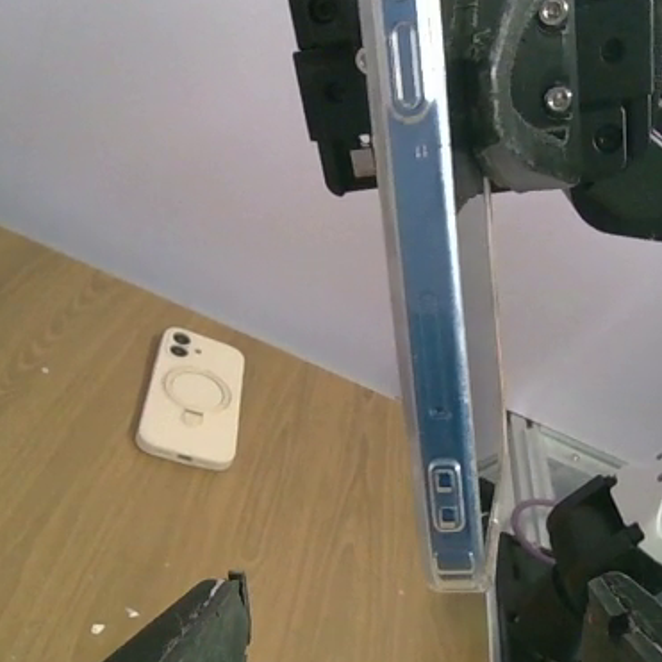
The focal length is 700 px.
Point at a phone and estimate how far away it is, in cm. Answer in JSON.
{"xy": [190, 414], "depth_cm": 56.2}
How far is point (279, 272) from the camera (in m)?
0.736
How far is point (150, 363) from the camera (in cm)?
60.3
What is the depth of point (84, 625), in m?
0.404
